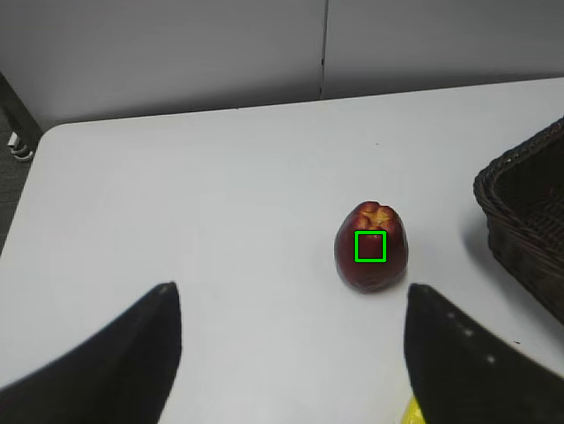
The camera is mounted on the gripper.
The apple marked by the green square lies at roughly 38.7cm from the camera.
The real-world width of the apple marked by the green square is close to 6.8cm.
